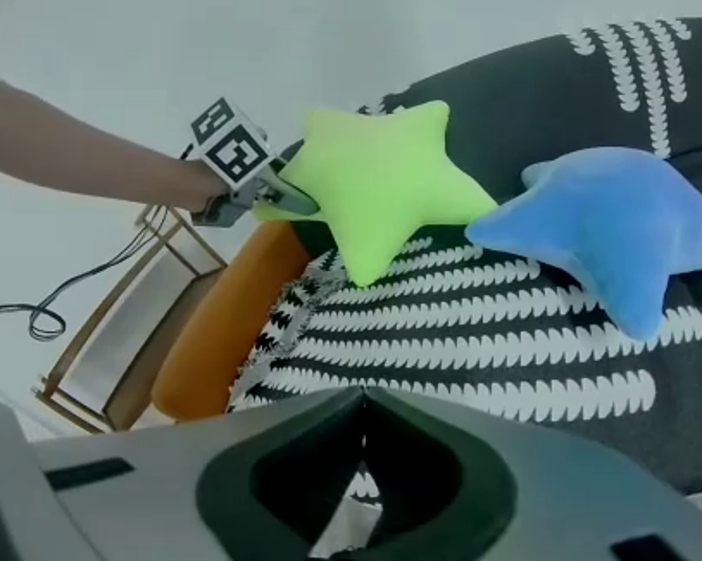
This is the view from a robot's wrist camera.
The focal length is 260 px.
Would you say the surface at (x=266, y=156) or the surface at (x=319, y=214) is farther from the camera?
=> surface at (x=319, y=214)
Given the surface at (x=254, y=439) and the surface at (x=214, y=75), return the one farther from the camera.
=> surface at (x=214, y=75)
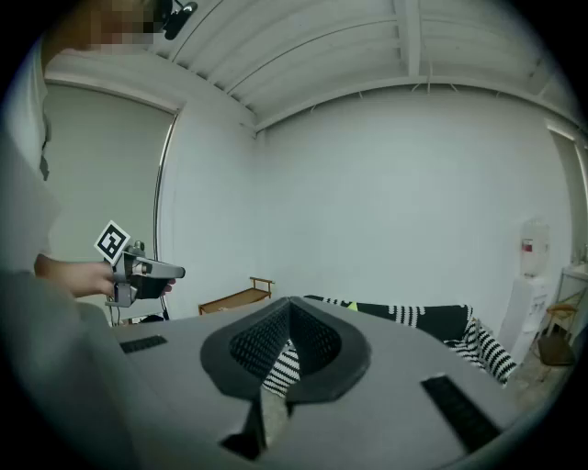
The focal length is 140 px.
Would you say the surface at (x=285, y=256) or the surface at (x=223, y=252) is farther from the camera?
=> surface at (x=285, y=256)
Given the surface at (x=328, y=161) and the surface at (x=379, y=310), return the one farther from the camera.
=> surface at (x=328, y=161)
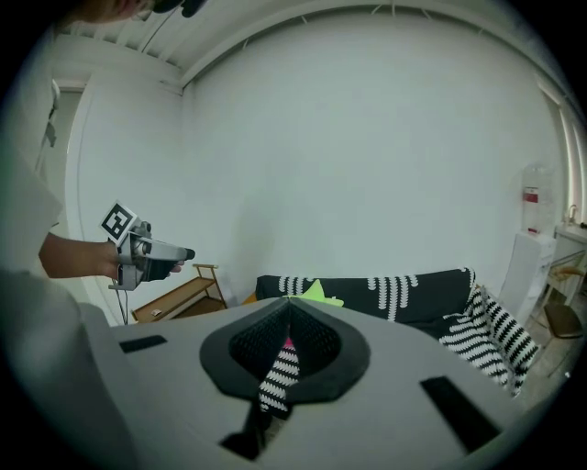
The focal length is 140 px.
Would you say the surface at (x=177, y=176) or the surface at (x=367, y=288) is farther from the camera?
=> surface at (x=177, y=176)
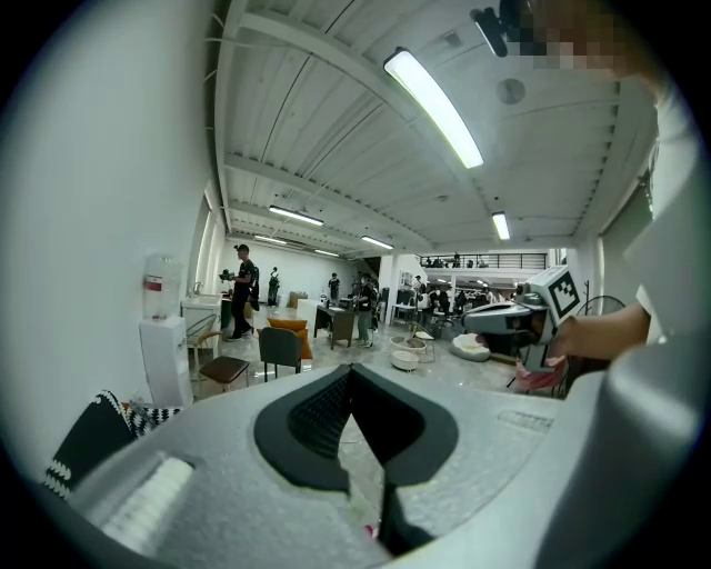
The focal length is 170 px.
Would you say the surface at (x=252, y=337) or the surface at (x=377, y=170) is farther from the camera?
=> surface at (x=252, y=337)
